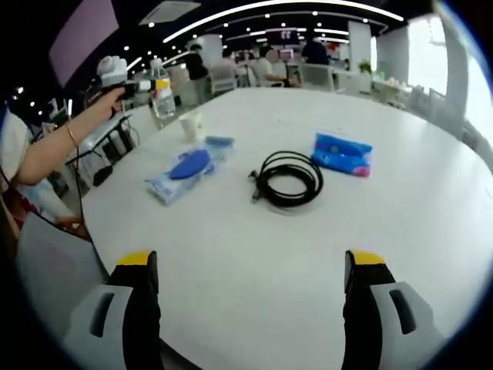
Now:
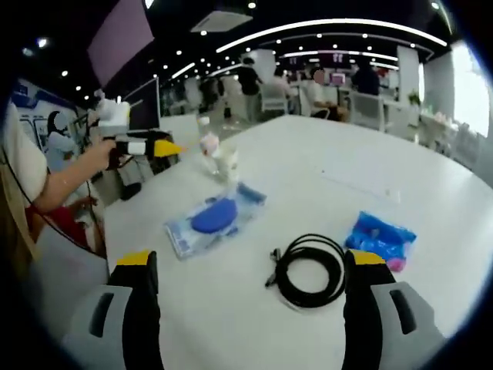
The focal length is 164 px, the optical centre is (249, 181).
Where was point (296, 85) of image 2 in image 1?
[244, 64]
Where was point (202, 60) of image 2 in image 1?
[149, 53]
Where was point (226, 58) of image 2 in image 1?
[173, 47]
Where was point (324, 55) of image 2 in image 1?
[272, 33]
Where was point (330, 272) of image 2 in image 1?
[306, 181]
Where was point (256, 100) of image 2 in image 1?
[206, 83]
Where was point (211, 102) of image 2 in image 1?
hidden
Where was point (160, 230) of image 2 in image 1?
[140, 192]
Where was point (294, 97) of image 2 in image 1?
[243, 76]
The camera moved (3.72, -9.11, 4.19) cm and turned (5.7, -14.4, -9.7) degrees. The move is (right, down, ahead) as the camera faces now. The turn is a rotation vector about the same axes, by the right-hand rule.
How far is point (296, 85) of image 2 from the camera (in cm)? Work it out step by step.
Same point in image 1: (244, 64)
Lens distortion: too large to triangulate
Depth ≈ 279.5 cm
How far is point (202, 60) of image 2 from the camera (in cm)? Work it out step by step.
Same point in image 1: (149, 53)
Lens distortion: too large to triangulate
Depth ≈ 434.8 cm
